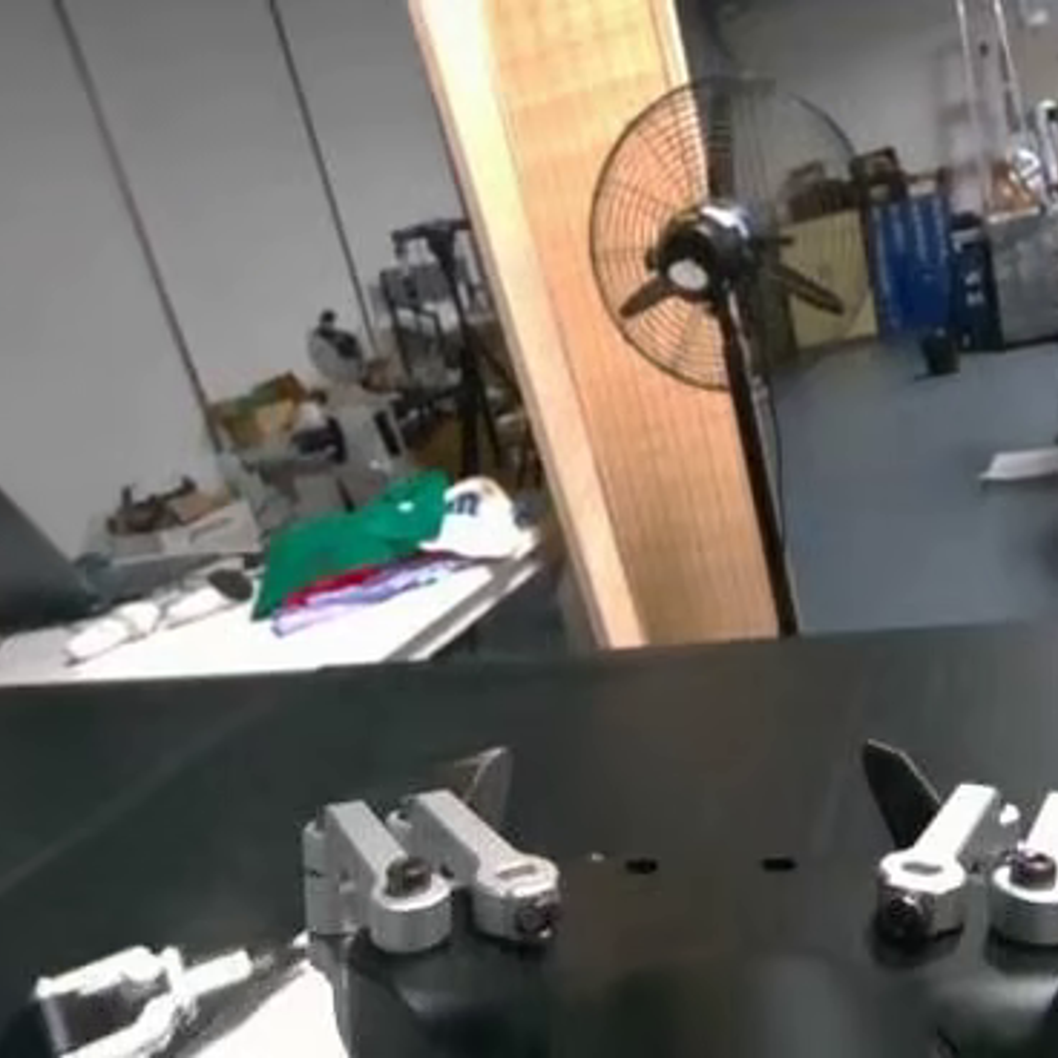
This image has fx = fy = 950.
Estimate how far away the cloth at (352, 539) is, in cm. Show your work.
Actual size ≈ 25.9 cm
Edge pixels: (265, 576), (440, 502)
Size in the image = √((440 - 265)² + (576 - 502)²) = 190 px
Depth = focal length × actual size / size in the image = 950 × 25.9 / 190 = 129.5 cm
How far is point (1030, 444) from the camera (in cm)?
390.3
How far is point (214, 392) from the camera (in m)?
4.297
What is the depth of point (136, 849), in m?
0.704
